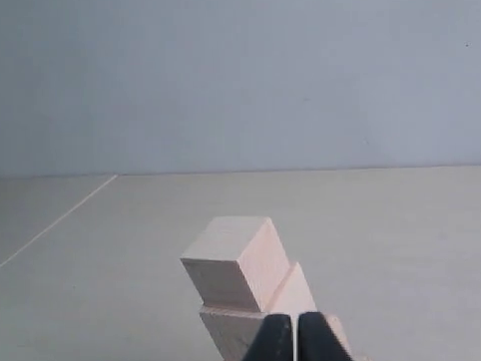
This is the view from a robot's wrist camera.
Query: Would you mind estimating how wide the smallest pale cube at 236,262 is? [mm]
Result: 53 mm
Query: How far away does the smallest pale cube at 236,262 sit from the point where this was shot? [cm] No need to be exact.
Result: 25 cm
